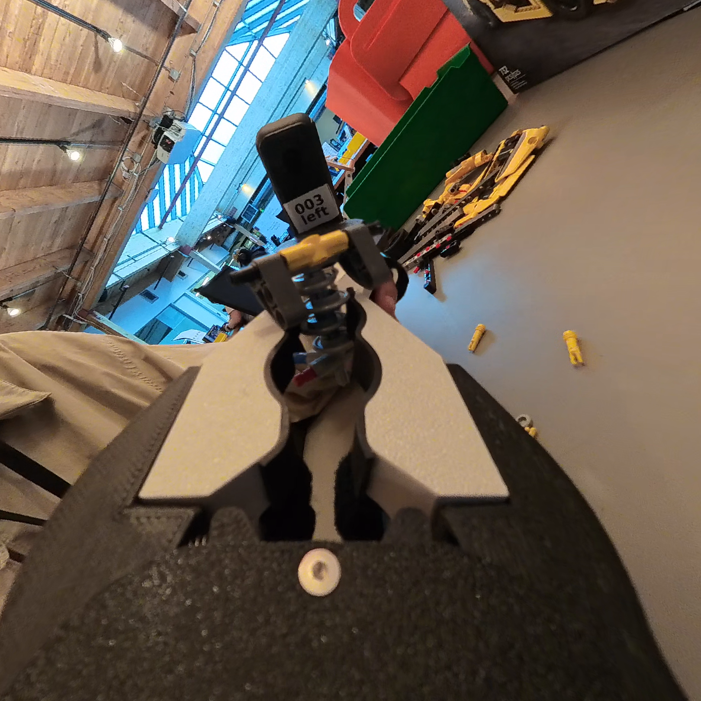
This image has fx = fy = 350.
How far is the spot at <79, 334> from me, looking through this camera? Measure in millimeters. Format: JSON
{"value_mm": 431}
What's the camera depth reading for the spot at <127, 60>? Measure in millimeters. Format: JSON
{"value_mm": 3600}
If you stretched a string from the spot at <7, 122> straight to the spot at <127, 60>, how long would it be? Measure in millimeters. Format: JSON
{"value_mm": 1529}
Find the distance between the spot at <268, 318> and the spot at <0, 52>. Measure in millimeters. Format: JSON
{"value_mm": 4307}
How far off is the spot at <691, 198> from whoever took this picture? Measure in millimeters. Format: JSON
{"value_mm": 185}
Which sits in front relative to the camera, the spot at <7, 122> or the spot at <268, 318>? Format: JSON
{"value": "spot at <268, 318>"}
